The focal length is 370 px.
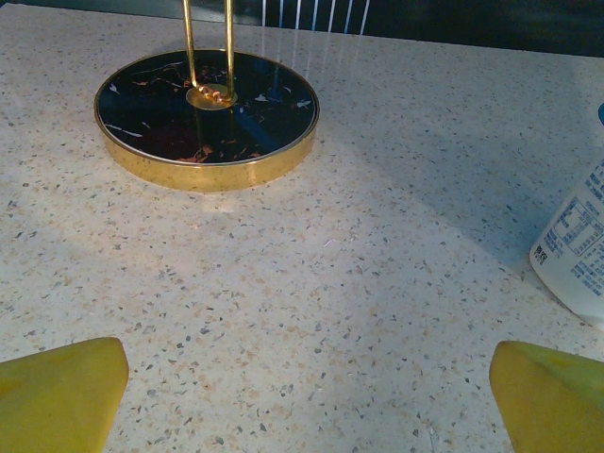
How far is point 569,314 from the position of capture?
197mm

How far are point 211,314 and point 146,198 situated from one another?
3.49 inches

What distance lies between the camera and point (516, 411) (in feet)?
0.269

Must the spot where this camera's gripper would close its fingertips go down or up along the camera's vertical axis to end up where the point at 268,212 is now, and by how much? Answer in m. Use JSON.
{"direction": "up", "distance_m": 0.042}

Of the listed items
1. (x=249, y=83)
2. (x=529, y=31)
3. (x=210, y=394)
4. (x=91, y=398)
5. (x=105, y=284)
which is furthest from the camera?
(x=529, y=31)

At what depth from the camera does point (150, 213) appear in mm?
212

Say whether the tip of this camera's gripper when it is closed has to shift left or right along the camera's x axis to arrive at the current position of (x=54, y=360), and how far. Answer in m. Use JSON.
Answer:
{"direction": "left", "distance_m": 0.055}

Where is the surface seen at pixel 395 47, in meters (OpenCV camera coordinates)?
(0.105, -0.199, 0.407)

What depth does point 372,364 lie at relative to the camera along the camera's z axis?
168 mm

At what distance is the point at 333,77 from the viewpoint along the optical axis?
345 millimetres

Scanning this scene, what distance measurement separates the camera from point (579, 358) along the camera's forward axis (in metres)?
0.078

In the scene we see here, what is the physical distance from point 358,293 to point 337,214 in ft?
0.184

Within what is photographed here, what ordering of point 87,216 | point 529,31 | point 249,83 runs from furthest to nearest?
point 529,31 > point 249,83 > point 87,216

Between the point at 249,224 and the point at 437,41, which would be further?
the point at 437,41

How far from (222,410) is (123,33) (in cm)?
37.0

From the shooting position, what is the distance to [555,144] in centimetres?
31.0

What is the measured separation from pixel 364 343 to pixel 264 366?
48 mm

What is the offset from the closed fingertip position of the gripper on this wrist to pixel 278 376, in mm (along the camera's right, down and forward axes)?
(-11, 31, 67)

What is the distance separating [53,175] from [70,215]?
0.129ft

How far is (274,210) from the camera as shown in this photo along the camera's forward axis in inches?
8.79

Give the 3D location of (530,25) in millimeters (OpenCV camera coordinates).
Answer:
(272, -237, 431)

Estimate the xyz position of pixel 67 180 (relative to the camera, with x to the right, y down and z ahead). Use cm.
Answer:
(-14.2, -2.7, 22.1)

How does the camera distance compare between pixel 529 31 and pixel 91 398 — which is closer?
pixel 91 398

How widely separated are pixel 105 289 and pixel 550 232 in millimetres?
234

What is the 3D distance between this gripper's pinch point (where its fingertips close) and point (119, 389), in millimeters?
48

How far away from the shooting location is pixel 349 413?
0.501 feet

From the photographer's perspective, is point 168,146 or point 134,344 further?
point 168,146
